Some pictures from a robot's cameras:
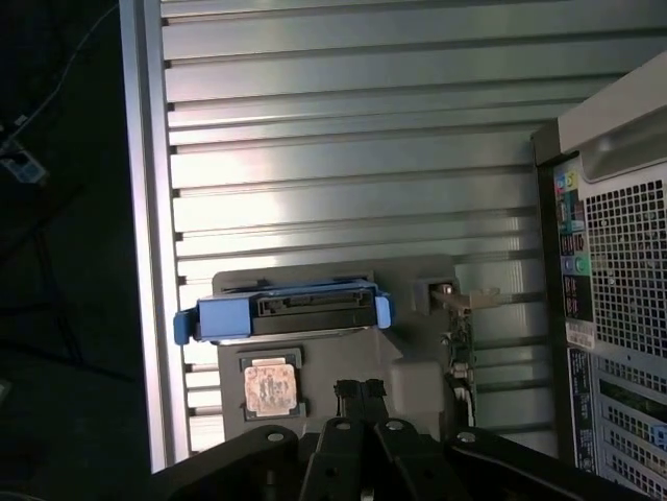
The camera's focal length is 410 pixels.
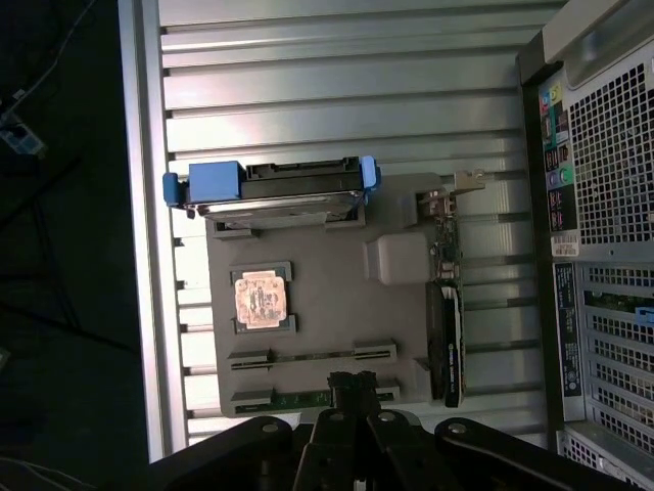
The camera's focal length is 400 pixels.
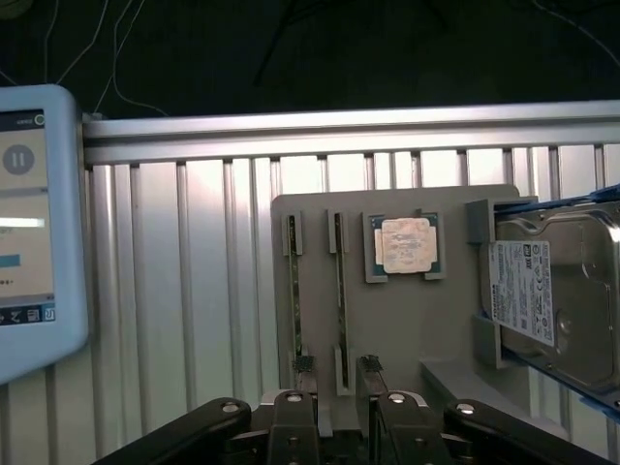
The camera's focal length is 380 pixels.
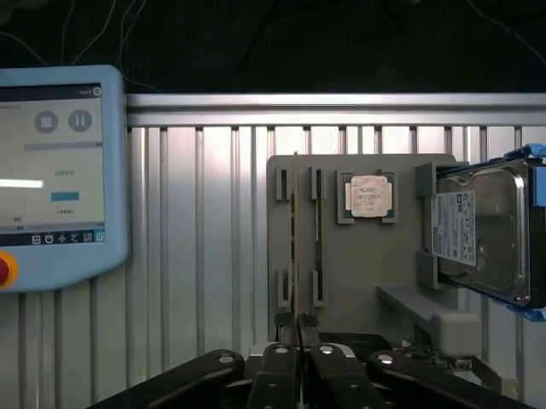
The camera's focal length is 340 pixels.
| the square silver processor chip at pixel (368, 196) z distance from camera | 353 millimeters |
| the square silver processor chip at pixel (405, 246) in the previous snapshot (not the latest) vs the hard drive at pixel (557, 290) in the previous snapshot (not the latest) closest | the hard drive |
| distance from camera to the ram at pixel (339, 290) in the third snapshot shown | 307 millimeters |
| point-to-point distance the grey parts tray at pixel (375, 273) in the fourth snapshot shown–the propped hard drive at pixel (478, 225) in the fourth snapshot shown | 126 millimeters |
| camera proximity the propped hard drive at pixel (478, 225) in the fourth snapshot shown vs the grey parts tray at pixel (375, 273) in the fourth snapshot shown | the propped hard drive |
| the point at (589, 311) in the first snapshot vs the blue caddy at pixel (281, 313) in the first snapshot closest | the blue caddy at pixel (281, 313) in the first snapshot |
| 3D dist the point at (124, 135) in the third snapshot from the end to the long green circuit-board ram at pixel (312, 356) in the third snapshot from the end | 1122 millimeters |
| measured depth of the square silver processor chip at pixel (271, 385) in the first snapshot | 350 millimeters |
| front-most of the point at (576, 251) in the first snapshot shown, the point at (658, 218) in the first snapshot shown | the point at (658, 218) in the first snapshot shown |
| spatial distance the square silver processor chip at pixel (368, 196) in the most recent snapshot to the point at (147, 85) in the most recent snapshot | 1129 millimeters |
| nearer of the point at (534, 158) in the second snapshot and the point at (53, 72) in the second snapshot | the point at (534, 158) in the second snapshot |
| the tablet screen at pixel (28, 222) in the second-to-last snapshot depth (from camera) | 289 millimeters |
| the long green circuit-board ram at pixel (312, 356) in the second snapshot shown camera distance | 361 millimeters |
